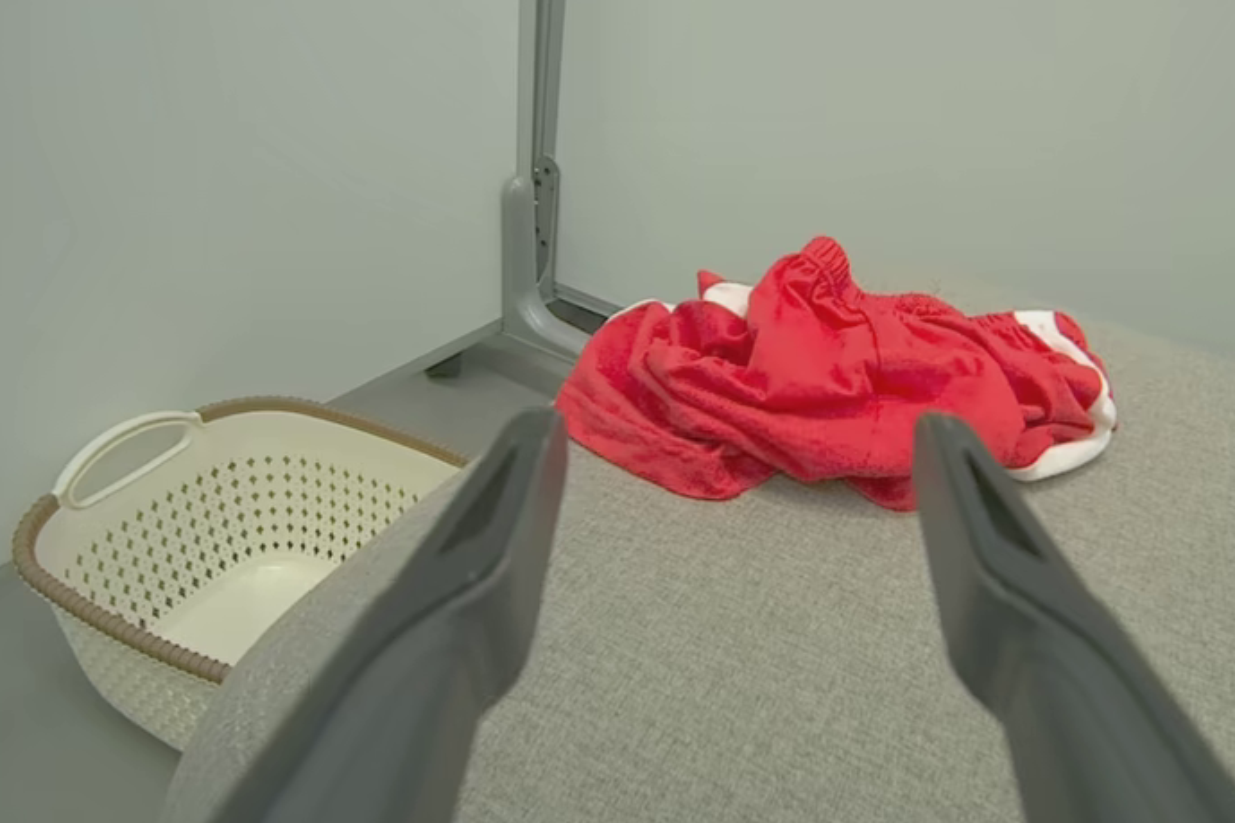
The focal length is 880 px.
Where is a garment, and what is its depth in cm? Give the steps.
Location: (827, 377)
Endpoints: (582, 358), (1113, 387)
Span in the image = √((1113 − 582)² + (387 − 358)²) = 532 px
Physical span ≈ 22.4 cm
Depth = focal length × physical span / span in the image = 880 × 22.4 / 532 = 37.1 cm
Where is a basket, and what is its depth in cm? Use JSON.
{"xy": [230, 547], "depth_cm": 71.4}
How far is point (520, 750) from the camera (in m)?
0.246
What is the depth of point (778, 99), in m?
0.906
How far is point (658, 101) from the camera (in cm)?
97.0
